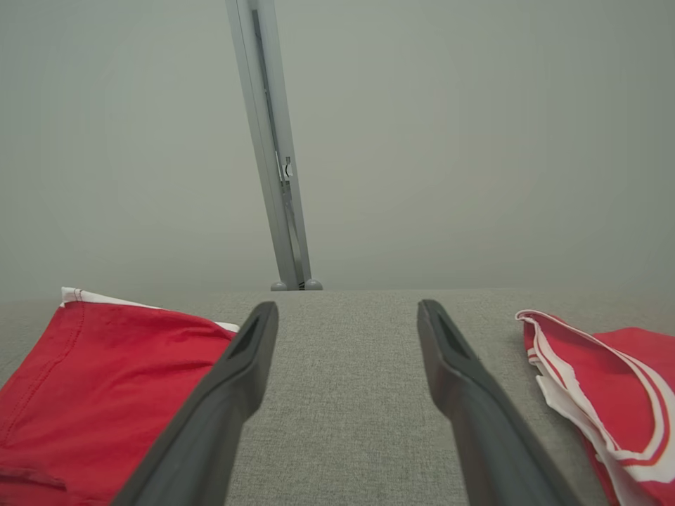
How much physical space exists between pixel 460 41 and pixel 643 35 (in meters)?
0.26

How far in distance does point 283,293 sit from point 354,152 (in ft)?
1.04

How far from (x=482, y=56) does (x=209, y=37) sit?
1.484 feet

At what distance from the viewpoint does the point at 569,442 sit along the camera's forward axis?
0.640 ft

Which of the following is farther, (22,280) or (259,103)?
(22,280)

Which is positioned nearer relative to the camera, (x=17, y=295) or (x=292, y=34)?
(x=292, y=34)

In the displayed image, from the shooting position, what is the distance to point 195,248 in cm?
75.3

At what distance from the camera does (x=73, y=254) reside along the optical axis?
0.80 m

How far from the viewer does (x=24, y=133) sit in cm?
71.7

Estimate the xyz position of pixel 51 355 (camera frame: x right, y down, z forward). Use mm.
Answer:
(-223, 80, 263)

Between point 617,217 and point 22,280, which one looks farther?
point 22,280

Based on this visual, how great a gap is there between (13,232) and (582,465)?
3.620ft

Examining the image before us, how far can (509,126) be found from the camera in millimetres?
583

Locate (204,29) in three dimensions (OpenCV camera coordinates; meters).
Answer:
(-0.224, -0.376, 0.614)

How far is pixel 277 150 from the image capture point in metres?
0.67

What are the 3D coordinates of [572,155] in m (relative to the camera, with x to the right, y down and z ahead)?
(0.390, -0.161, 0.578)

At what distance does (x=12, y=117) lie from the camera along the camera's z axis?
27.89 inches

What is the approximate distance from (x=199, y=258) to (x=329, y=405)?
59.9cm

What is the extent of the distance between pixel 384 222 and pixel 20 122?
2.486 feet

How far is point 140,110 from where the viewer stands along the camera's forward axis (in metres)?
0.67

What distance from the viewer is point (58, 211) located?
0.77m
